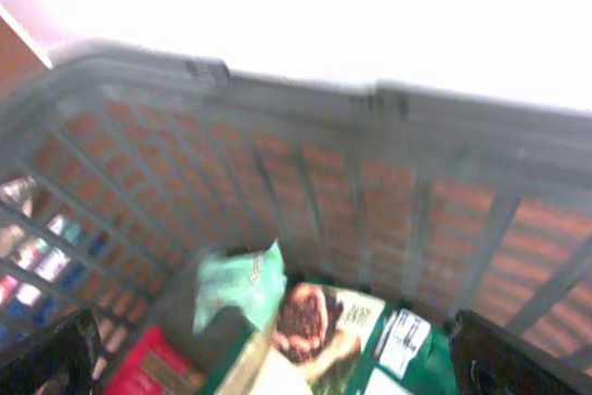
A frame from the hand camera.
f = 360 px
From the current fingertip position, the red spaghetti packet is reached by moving 0.120 meters to the left, 0.232 meters down and 0.174 meters forward.
